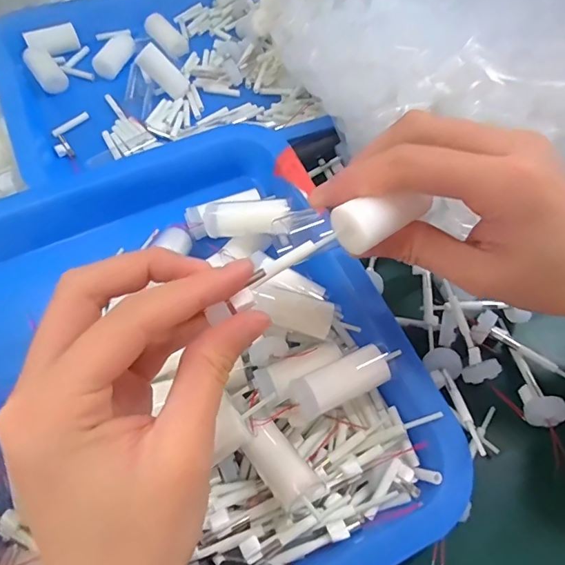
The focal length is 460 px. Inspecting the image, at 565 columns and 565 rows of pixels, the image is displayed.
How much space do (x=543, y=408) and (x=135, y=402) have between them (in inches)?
8.06

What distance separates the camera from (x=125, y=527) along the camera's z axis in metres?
0.135

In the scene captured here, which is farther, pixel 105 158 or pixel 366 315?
pixel 105 158

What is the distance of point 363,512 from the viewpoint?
0.714 ft

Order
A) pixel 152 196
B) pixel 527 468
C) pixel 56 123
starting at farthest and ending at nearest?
pixel 56 123 → pixel 152 196 → pixel 527 468

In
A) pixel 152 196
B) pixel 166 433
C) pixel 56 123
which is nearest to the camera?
pixel 166 433

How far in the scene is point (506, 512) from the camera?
0.765ft

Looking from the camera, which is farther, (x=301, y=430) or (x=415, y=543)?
(x=301, y=430)

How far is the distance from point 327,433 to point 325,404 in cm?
3.0

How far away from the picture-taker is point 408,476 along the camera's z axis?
0.218 meters

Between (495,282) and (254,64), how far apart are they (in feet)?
0.962

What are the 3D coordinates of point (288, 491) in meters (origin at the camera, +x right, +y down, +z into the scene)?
(0.003, 0.093, 0.205)

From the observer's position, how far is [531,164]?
159 millimetres

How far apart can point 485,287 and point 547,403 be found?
0.101m

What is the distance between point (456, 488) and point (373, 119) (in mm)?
211

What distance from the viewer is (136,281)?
6.44 inches

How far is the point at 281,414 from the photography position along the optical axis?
245mm

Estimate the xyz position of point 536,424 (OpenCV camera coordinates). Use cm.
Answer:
(13.4, 7.5, 24.1)

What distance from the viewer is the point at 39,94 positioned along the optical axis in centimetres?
36.4

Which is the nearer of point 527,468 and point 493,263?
point 493,263

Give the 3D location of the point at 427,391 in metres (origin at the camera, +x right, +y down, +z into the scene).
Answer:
(0.072, 0.054, 0.227)

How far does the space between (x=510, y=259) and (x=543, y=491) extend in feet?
0.449

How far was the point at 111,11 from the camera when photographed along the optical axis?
1.340ft
